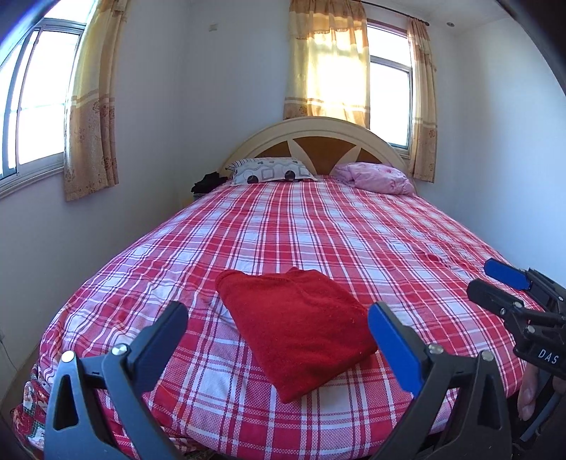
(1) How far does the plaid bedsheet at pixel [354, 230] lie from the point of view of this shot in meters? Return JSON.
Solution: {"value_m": 0.76}
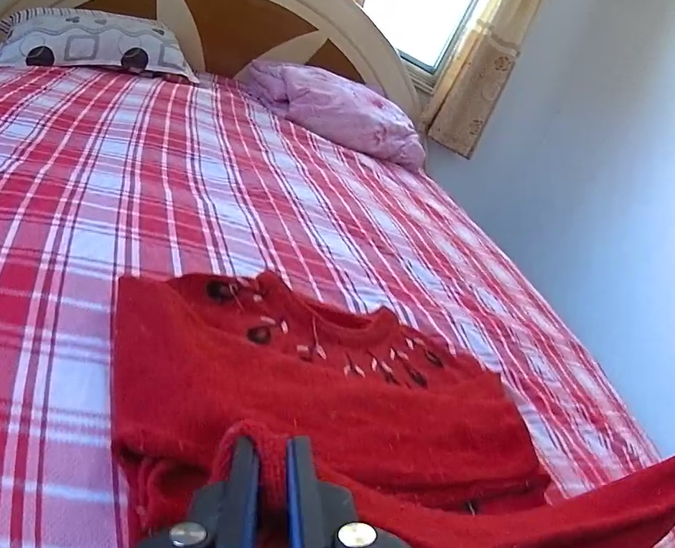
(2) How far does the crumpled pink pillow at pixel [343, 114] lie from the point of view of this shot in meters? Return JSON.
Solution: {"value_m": 1.30}
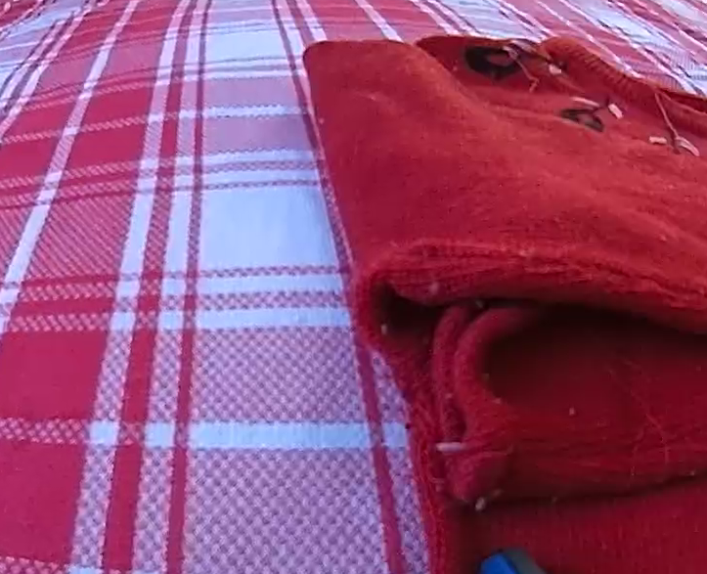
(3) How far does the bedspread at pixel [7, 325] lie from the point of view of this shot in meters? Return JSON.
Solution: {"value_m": 0.16}
